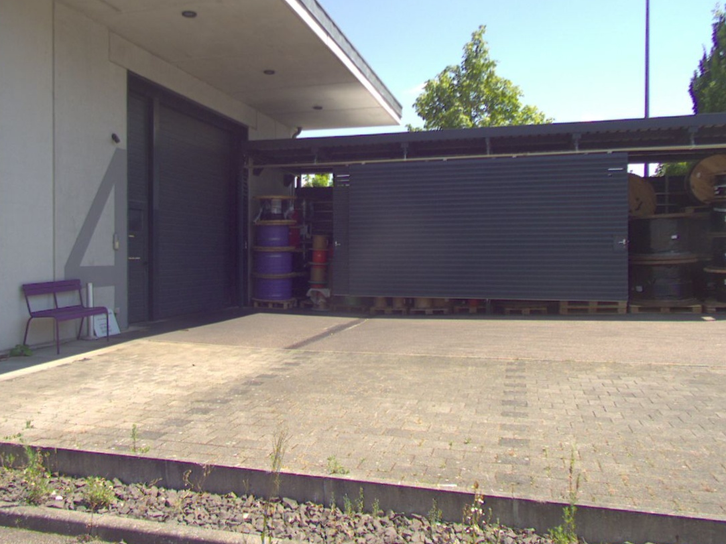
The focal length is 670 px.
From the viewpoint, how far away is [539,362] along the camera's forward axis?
7.85 meters

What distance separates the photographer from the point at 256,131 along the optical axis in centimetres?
1593

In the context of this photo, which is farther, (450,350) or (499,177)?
(499,177)

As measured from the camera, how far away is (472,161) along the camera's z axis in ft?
44.6

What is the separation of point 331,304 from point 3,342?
8426 millimetres

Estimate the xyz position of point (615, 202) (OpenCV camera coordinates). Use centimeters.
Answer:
(464, -127, 1305)

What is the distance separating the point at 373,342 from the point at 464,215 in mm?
4941

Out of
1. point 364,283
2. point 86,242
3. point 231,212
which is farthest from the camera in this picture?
point 231,212

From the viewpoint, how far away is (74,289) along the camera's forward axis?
29.6 feet

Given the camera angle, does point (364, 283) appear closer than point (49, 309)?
No

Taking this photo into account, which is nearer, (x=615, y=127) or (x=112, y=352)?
(x=112, y=352)

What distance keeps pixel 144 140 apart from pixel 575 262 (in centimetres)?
836

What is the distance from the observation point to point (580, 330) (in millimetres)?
10987

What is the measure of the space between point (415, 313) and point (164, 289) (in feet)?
17.0

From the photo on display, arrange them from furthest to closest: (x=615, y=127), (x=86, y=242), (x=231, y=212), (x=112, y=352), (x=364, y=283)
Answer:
(x=231, y=212), (x=364, y=283), (x=615, y=127), (x=86, y=242), (x=112, y=352)

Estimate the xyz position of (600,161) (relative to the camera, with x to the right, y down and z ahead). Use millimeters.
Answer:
(4391, -2025, 13077)

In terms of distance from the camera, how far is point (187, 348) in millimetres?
8736

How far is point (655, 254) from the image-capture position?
44.0 feet

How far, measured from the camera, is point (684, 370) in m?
7.35

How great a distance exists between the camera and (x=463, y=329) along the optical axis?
11.3 meters

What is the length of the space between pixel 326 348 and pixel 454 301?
19.7 ft

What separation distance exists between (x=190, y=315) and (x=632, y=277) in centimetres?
856

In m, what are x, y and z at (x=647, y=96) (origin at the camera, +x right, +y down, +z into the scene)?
(7.39, -4.49, 18.46)
